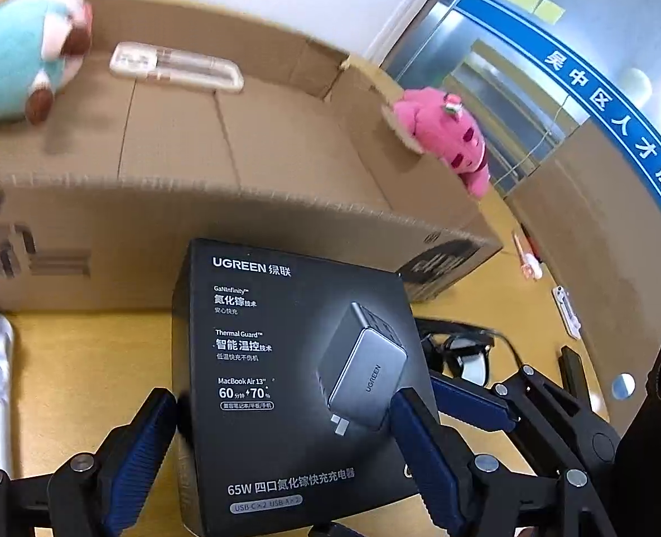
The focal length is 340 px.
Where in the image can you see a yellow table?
(93, 351)

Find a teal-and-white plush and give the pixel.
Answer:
(9, 61)

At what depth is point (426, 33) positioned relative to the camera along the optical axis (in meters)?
0.897

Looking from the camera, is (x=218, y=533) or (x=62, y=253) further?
(x=62, y=253)

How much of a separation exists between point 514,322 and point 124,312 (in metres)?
0.421

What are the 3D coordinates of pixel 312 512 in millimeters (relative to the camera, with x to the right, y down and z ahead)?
(-3, 75, 87)

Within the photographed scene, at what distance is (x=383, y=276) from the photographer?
0.159 m

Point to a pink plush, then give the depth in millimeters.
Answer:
(447, 139), 506 millimeters

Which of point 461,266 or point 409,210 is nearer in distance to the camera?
point 461,266

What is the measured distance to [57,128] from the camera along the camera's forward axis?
0.180 meters

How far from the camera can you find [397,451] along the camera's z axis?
0.373 feet

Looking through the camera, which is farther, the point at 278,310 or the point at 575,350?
the point at 575,350

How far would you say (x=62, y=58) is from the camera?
0.138 meters

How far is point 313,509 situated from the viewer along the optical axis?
0.088 meters

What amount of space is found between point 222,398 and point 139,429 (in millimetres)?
27

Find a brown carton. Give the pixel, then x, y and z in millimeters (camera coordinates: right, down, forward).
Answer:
[154, 229], at (-65, -16, 116)

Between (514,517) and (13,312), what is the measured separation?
0.208 metres

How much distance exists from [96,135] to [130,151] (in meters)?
0.034

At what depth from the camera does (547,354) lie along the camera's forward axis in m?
0.413

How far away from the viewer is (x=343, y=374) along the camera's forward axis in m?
0.117

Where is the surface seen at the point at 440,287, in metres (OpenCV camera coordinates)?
(0.092, 0.015, 0.277)

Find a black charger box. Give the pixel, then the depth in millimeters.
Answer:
[299,391], 107 millimeters
